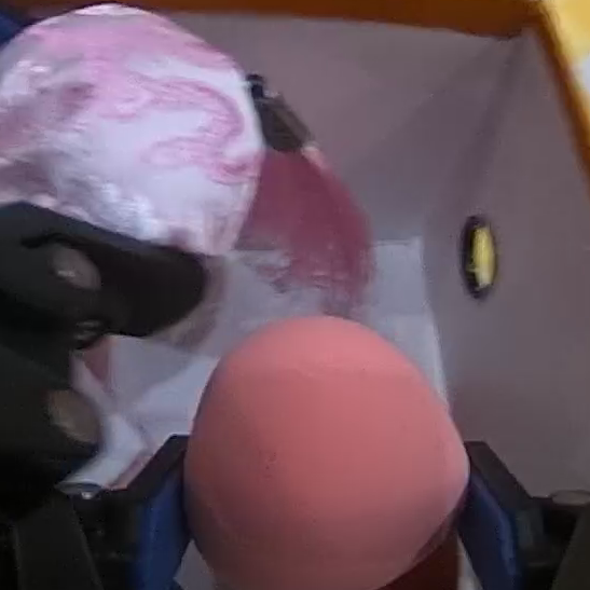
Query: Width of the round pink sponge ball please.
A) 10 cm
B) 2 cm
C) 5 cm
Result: C
